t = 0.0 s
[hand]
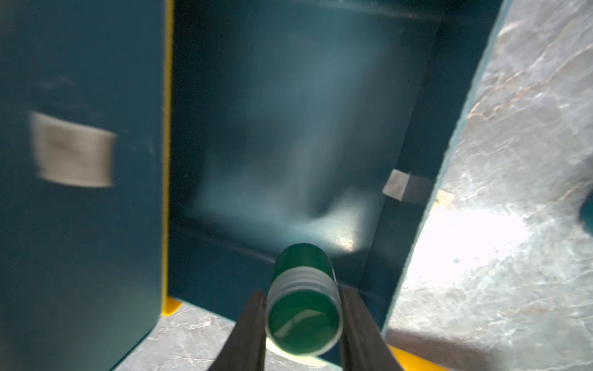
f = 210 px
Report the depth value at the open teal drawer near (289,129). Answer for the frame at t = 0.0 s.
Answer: ~0.15 meters
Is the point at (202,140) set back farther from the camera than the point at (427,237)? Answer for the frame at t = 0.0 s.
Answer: yes
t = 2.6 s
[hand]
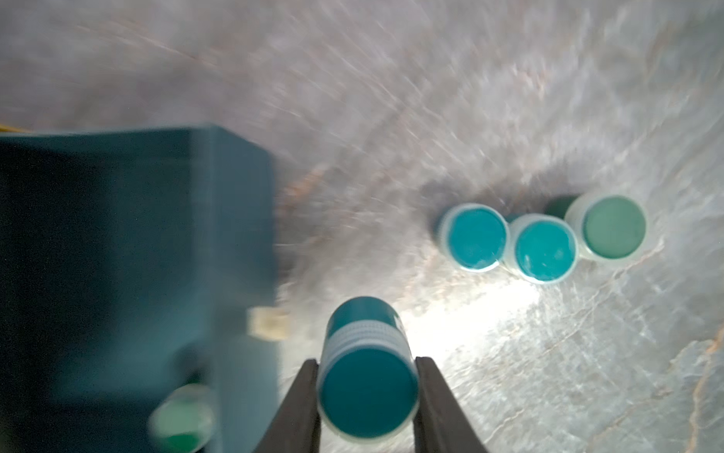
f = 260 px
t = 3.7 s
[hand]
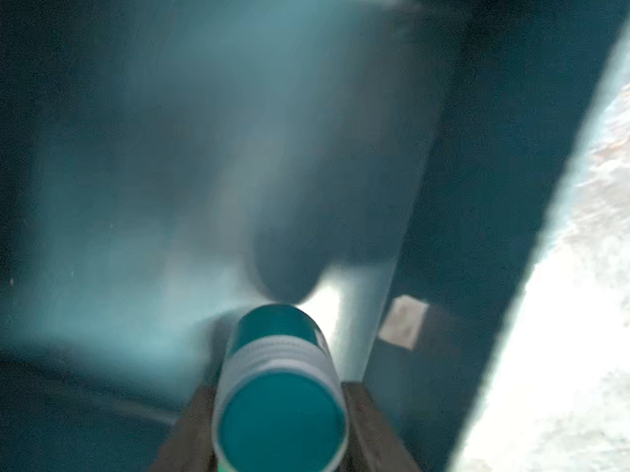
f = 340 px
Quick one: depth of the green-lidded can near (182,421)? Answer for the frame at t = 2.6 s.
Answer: ~0.16 meters
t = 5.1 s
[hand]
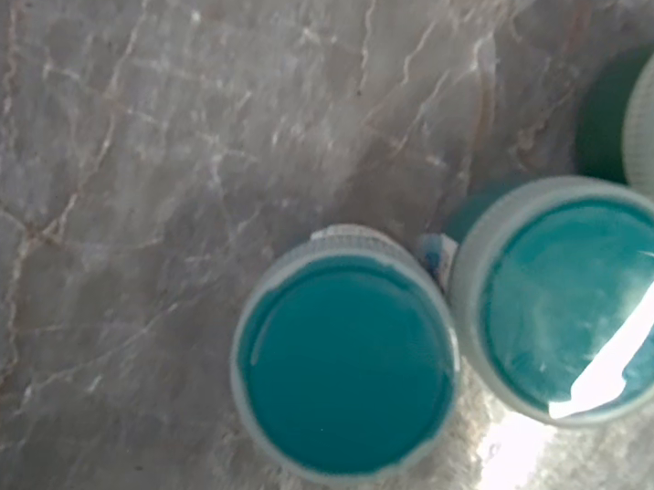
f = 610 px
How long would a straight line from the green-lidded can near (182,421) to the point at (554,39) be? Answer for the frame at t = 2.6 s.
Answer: ~0.31 meters
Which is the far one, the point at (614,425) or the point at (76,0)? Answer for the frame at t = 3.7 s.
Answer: the point at (614,425)
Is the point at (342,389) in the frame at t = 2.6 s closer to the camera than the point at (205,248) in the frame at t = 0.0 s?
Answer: yes
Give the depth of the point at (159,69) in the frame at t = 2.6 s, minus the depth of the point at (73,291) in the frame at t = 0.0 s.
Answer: 0.10 meters
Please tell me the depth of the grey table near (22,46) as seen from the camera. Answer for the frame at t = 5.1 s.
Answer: ~0.11 meters
